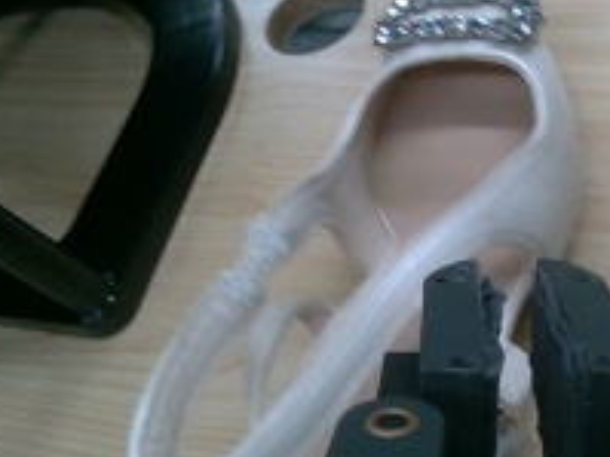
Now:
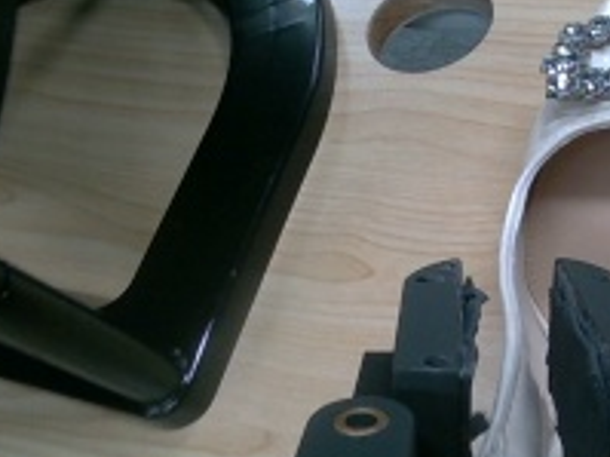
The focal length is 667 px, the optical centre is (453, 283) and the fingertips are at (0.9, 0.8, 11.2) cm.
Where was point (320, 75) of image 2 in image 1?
[224, 60]
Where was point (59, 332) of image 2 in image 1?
[2, 238]
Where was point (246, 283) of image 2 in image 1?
[162, 223]
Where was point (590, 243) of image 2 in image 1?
[418, 159]
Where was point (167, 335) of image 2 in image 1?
[98, 263]
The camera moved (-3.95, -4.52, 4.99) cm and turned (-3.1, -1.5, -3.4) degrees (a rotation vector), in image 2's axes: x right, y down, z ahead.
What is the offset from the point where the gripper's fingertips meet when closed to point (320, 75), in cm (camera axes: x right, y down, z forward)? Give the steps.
Match in image 1: (224, 60)
Lens distortion: small
Corrected for the turn = (224, 60) rotated by (3.1, 1.5, 3.4) degrees = (254, 8)
Disparity in y = 8 - 75 = -67 px
Pixels from centre = 8 - 283 = -275 px
Depth = (focal length × move down - pixels from centre × move ahead) / disparity = (667 × (-4.52) - (-275) × 4.99) / (-67) = (-3014.84 - (-1372.25)) / (-67) = -1642.59 / (-67) = 24.5 cm
Right of the camera = (x - centre x) × depth / focal length = (320 - 453) × 24.5 / 667 = -4.9 cm
Down from the camera = (y - centre y) × depth / focal length = (75 - 283) × 24.5 / 667 = -7.6 cm
From the fingertips = (right, down, depth) - fingertips = (-4.9, -7.6, 24.5) - (0.9, 0.8, 11.2) = (-5.8, -8.4, 13.3) cm
Would closing now pinch that exact spot? no
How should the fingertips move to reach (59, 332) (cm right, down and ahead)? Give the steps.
Match in image 1: (2, 238)
Lens distortion: small
Corrected for the turn = (2, 238) rotated by (3.1, 1.5, 3.4) degrees = (29, 177)
Disparity in y = 177 - 332 = -155 px
Pixels from centre = 177 - 283 = -106 px
Depth = (focal length × move down - pixels from centre × move ahead) / disparity = (667 × (-4.52) - (-106) × 4.99) / (-155) = (-3014.84 - (-528.94)) / (-155) = -2485.9 / (-155) = 16.0 cm
Right of the camera = (x - centre x) × depth / focal length = (59 - 453) × 16.0 / 667 = -9.5 cm
Down from the camera = (y - centre y) × depth / focal length = (332 - 283) × 16.0 / 667 = 1.2 cm
From the fingertips = (right, down, depth) - fingertips = (-9.5, 1.2, 16.0) - (0.9, 0.8, 11.2) = (-10.4, 0.4, 4.8) cm
Would closing now pinch that exact spot? no
